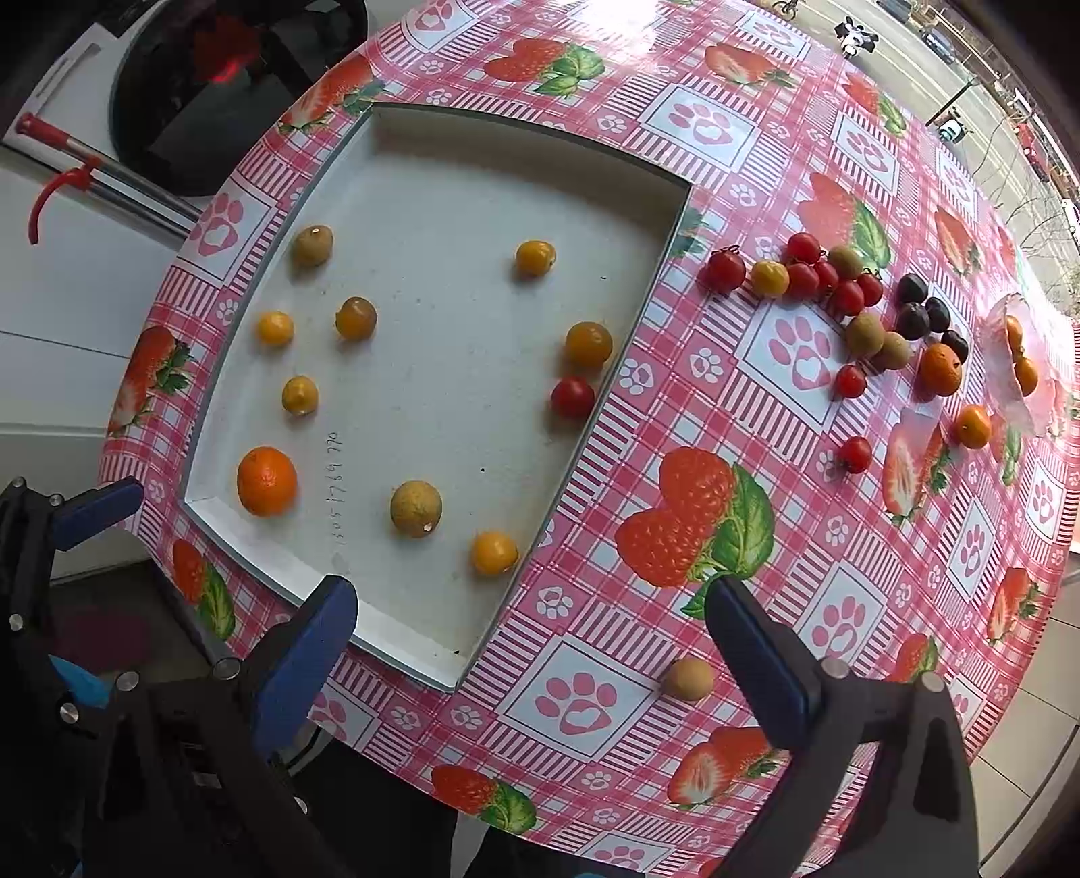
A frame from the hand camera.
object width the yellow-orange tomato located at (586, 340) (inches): 0.9
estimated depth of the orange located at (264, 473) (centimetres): 19.1
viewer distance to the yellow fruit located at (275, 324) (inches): 8.1
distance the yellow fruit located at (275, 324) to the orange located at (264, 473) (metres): 0.090
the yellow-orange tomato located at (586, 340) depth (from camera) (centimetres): 19.3
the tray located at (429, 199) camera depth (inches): 8.4
